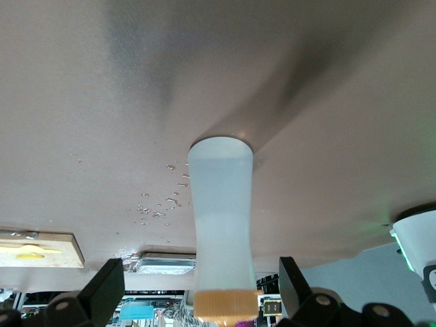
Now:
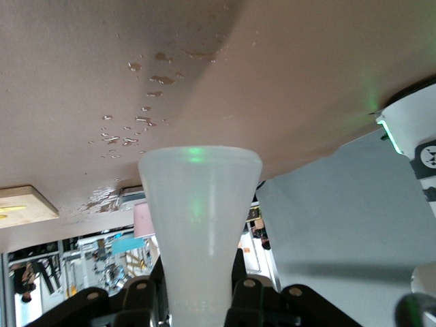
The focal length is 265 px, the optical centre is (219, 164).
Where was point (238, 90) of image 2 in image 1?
hidden
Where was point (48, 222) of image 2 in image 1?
[72, 270]
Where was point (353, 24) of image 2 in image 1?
[338, 159]
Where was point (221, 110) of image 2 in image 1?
hidden
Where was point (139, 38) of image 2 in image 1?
[176, 152]
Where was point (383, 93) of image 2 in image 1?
[390, 209]
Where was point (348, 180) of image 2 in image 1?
[380, 291]
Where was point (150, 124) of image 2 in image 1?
[177, 204]
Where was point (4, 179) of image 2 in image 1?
[55, 226]
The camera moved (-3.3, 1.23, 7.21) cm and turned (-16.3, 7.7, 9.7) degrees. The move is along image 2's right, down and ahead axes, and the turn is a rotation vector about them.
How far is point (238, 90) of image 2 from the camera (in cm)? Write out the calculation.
In image 1: hidden, so can't triangulate
Depth by eye: about 30.9 cm
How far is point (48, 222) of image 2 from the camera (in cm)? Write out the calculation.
In image 1: (72, 270)
Lens distortion: small
With the camera's turn undone = (72, 270) rotated by (16.3, -7.7, -9.7) degrees = (51, 220)
Parallax in x = 51 - 48 = 3 px, too small to triangulate
Depth by eye: about 89.2 cm
